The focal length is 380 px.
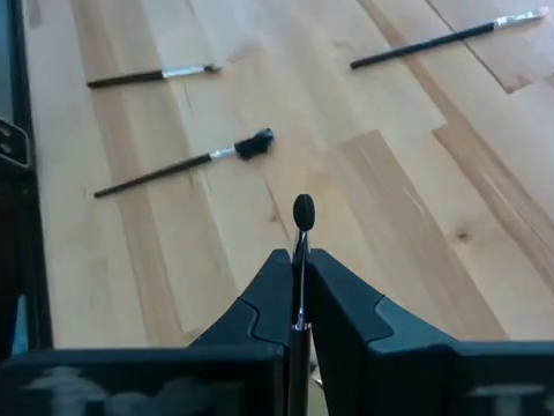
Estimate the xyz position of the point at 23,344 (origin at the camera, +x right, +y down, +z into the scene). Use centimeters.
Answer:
(-19.0, 10.2, 27.6)

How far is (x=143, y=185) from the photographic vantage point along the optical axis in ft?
0.992

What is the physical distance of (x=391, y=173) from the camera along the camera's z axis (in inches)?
10.14

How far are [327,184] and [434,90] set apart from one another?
0.104m

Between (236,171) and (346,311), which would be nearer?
(346,311)

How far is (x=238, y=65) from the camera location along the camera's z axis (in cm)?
32.5

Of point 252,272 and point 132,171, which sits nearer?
point 252,272

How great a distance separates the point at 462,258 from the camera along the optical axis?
228mm

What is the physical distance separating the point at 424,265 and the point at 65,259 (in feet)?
0.871

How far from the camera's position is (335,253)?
247mm

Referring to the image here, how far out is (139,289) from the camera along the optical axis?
0.886 feet

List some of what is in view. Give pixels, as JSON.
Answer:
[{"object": "thin brush", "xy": [304, 232]}]

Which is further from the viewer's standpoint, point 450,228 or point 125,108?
point 125,108

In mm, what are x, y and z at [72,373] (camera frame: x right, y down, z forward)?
(-18, 15, 33)

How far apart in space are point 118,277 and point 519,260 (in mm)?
267

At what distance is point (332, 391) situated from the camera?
0.080m

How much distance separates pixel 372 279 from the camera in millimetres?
236

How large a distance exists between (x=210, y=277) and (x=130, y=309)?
0.063 metres
